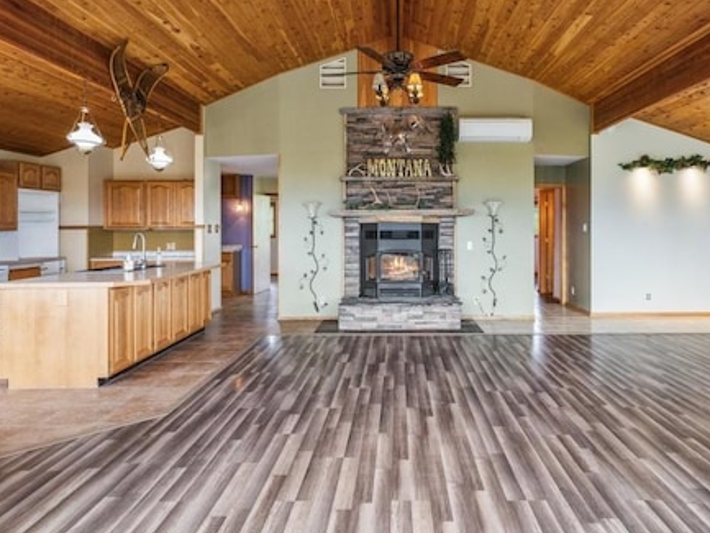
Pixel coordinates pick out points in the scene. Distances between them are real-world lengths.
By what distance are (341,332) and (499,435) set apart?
3.53 meters

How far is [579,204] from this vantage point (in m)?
7.54

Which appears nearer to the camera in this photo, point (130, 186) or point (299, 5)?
point (299, 5)

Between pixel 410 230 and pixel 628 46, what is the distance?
3709 mm

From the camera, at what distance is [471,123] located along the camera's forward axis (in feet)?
22.4

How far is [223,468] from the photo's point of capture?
2978mm

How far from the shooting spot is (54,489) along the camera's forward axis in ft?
9.30

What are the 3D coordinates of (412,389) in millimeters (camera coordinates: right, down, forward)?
(517, 1048, 4219)

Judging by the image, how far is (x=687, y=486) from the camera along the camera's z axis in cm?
252

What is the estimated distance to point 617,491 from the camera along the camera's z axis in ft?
8.25

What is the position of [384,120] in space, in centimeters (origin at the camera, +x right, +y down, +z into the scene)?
(47, -224, 716)

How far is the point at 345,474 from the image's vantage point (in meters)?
2.83

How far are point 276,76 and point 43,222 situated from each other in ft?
13.5

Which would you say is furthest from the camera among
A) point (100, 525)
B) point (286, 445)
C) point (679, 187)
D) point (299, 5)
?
point (679, 187)

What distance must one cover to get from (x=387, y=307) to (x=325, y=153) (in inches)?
101

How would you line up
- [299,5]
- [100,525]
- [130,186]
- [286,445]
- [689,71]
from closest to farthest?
1. [100,525]
2. [286,445]
3. [689,71]
4. [299,5]
5. [130,186]

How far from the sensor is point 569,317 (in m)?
7.13

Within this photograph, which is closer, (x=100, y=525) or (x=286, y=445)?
(x=100, y=525)

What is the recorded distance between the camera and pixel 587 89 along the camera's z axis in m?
6.39

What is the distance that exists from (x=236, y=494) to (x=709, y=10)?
525cm

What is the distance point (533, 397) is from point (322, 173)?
471cm

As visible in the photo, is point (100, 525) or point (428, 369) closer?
point (100, 525)

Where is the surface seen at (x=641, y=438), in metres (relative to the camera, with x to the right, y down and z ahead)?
(1.89, 1.12, 3.07)
